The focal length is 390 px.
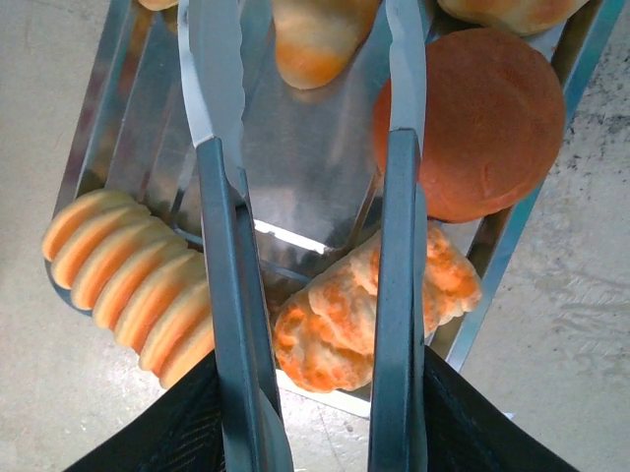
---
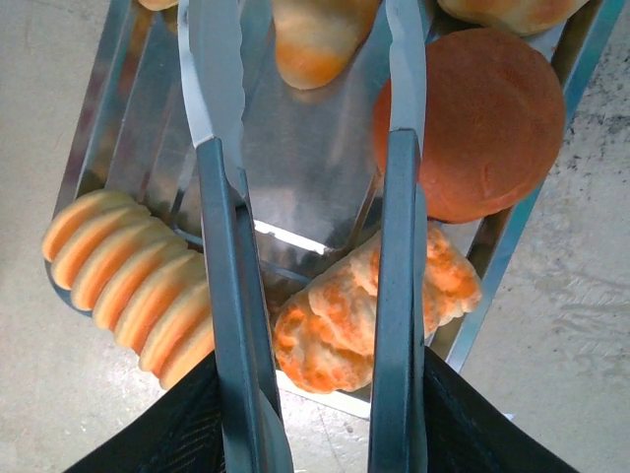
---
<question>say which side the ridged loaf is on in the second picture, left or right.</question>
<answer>left</answer>
